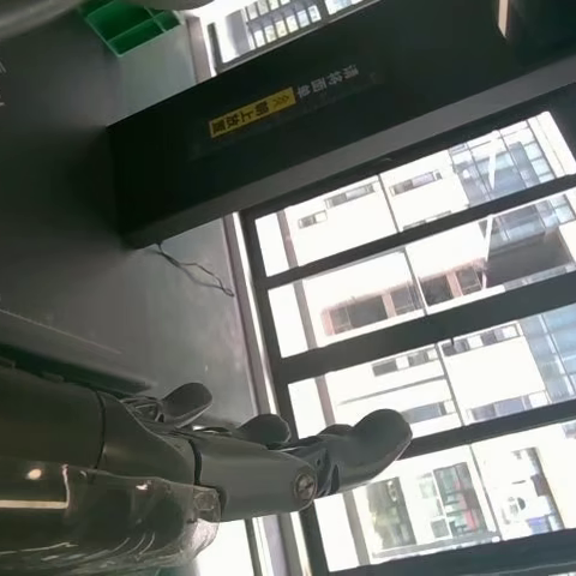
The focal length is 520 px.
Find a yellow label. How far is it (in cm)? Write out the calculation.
Pixel: (279, 101)
Edge pixels: (210, 131), (294, 95)
Span in the image = √((294 - 210)² + (131 - 95)²) = 91 px
True span ≈ 9.2 cm
Distance = focal length · true span / span in the image = 520 · 9.2 / 91 = 52.6 cm
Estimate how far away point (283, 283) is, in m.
3.610
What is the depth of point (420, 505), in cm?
280.3
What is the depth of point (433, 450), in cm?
286.2
